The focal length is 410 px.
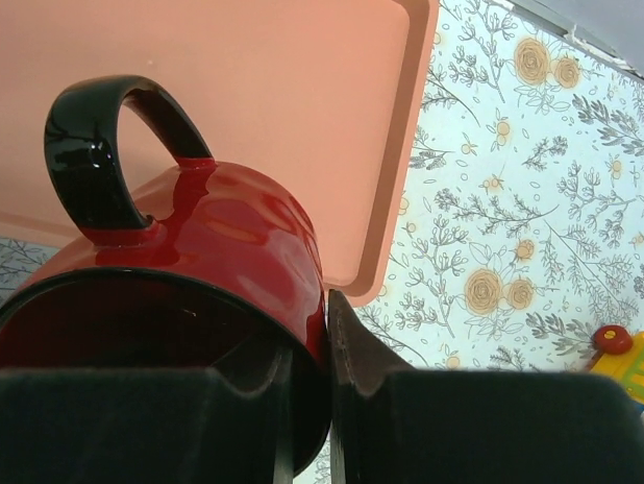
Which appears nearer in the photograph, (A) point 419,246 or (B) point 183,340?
(B) point 183,340

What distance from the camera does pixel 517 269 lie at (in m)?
0.360

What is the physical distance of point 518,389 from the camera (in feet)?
0.109

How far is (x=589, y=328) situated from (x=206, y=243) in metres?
0.418

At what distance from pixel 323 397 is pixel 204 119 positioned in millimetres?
206

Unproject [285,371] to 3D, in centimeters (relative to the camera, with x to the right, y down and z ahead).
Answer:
(-0.7, 2.5, 7.8)

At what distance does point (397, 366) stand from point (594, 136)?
404 millimetres

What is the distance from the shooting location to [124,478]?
0.029 metres

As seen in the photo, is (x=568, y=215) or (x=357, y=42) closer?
(x=357, y=42)

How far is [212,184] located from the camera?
0.418 feet

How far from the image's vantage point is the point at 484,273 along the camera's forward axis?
348mm

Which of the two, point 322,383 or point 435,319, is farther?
point 435,319

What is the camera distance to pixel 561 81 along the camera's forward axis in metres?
0.364

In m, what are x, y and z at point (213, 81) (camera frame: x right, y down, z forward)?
(-0.068, -0.100, 0.256)

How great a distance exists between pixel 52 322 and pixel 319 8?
9.95 inches

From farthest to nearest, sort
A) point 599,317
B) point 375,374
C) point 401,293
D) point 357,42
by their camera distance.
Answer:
point 599,317, point 401,293, point 357,42, point 375,374

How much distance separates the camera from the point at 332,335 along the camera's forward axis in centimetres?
10.0

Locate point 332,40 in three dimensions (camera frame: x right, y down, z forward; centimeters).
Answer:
(0.7, -13.7, 27.8)

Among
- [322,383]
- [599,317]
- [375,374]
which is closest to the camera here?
[375,374]

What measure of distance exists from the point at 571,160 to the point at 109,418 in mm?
429

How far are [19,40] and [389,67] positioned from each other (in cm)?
22.5

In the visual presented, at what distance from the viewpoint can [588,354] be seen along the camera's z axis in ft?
1.290

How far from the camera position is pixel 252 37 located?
0.262 meters
